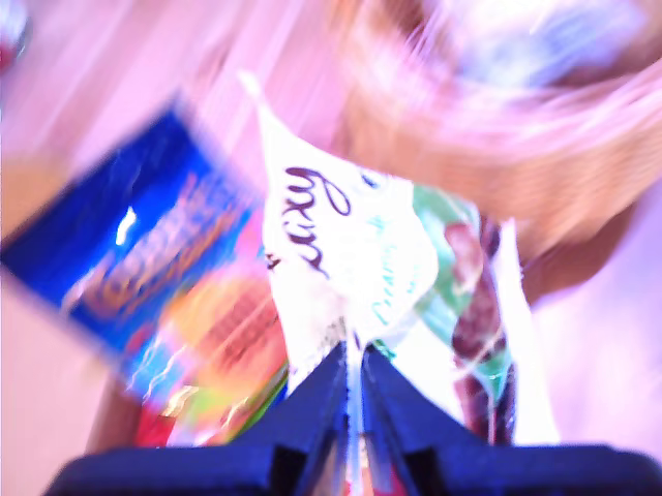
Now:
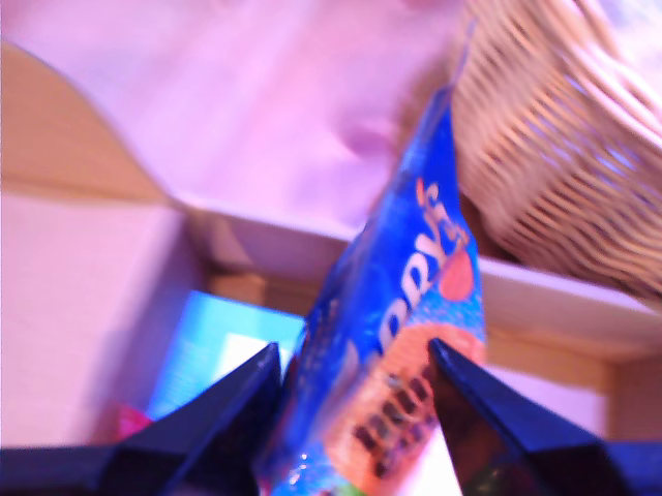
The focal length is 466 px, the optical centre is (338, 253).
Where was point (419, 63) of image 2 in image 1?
[334, 121]
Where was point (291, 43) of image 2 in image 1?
[243, 129]
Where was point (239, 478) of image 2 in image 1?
on the gripper
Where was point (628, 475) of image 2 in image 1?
on the gripper
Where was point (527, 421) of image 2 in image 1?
on the gripper
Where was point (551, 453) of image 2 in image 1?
on the gripper
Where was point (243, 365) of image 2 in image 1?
on the gripper
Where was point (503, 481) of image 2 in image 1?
on the gripper
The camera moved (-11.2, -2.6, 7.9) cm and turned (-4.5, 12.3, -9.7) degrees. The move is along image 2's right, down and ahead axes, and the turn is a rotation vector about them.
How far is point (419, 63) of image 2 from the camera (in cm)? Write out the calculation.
Same point in image 1: (334, 121)
Lens distortion: small
With the camera's turn undone = (334, 121) rotated by (4.5, -12.3, 9.7) degrees = (258, 70)
Parallax in x = 258 − 419 = -161 px
Pixels from centre = 258 − 338 = -80 px
Depth = (focal length × move right − pixels from centre × move ahead) ÷ parallax = (466 × (-11.2) − (-80) × 7.9) ÷ (-161) = (-5219.2 − (-632)) ÷ (-161) = -4587.2 ÷ (-161) = 28.5 cm
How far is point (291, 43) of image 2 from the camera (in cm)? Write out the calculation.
Same point in image 1: (243, 129)
Lens distortion: small
With the camera's turn undone = (243, 129) rotated by (4.5, -12.3, 9.7) degrees = (157, 54)
Parallax in x = 157 − 291 = -134 px
Pixels from centre = 157 − 338 = -181 px
Depth = (focal length × move right − pixels from centre × move ahead) ÷ parallax = (466 × (-11.2) − (-181) × 7.9) ÷ (-134) = (-5219.2 − (-1429.9)) ÷ (-134) = -3789.3 ÷ (-134) = 28.3 cm
